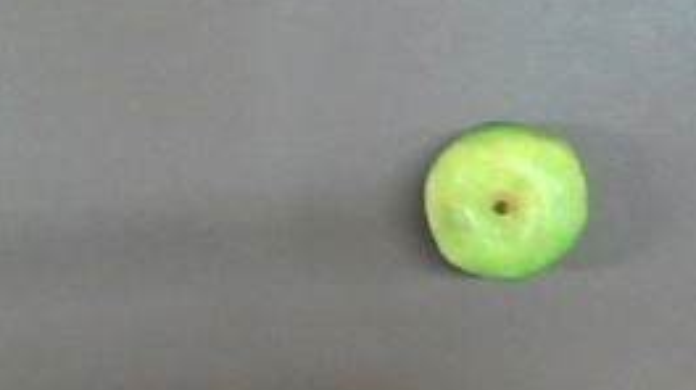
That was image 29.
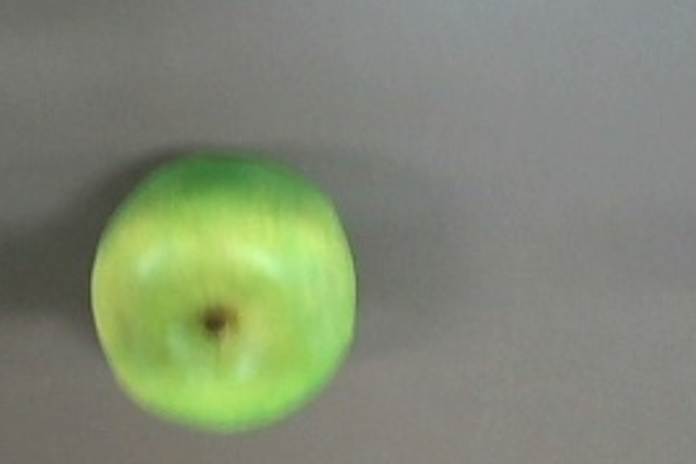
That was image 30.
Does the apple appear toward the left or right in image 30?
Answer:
left
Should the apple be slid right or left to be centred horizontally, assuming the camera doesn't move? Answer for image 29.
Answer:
left
